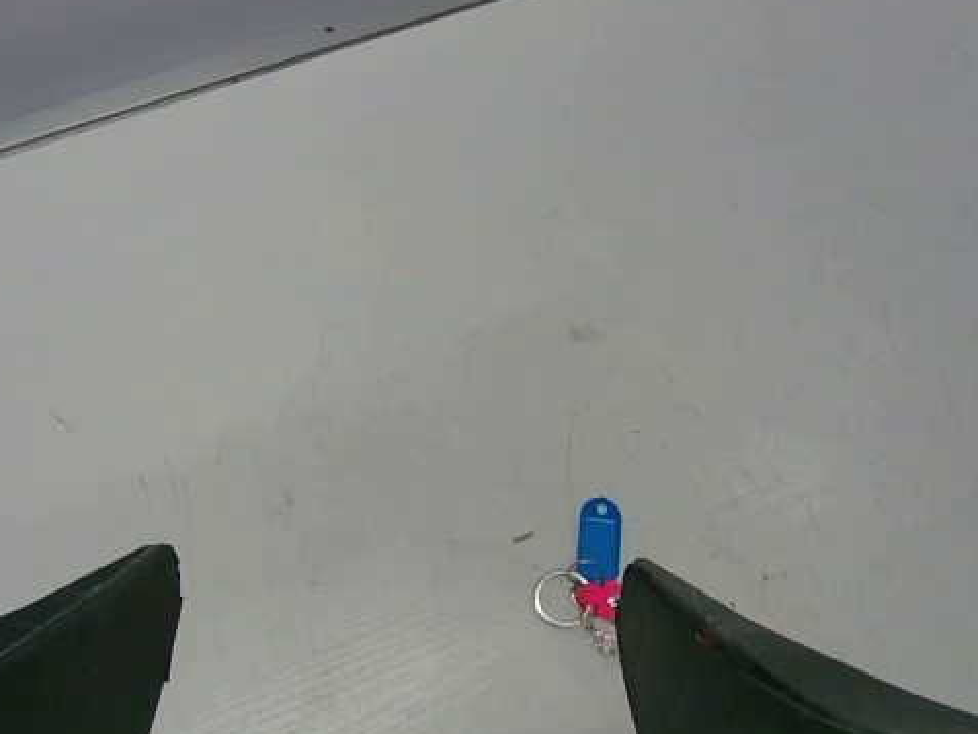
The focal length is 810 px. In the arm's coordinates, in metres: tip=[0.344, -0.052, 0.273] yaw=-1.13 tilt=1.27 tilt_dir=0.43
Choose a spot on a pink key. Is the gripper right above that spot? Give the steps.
Pink key: at (597, 597)
Going straight down, the gripper lands at: (398, 709)
Offset right in the picture ≈ 0.099 m
Offset up in the picture ≈ 0.055 m
Picture right, in the arm's axes = (cos(yaw), sin(yaw)) = (cos(-1.13), sin(-1.13)) = (0.427, -0.904)
Picture up, in the arm's axes = (-sin(yaw), cos(yaw)) = (0.904, 0.427)
Move = offset right × picture right + offset up × picture up = 0.099 × (0.427, -0.904) + 0.055 × (0.904, 0.427) = (0.092, -0.066) m
Target = tip + move = (0.344, -0.052) + (0.092, -0.066) = (0.436, -0.118) m
Distance to move = √(0.092² + (-0.066)²) = 0.113 m
Lined up (within 0.02 m)? 0.113 ≥ 0.02, so no
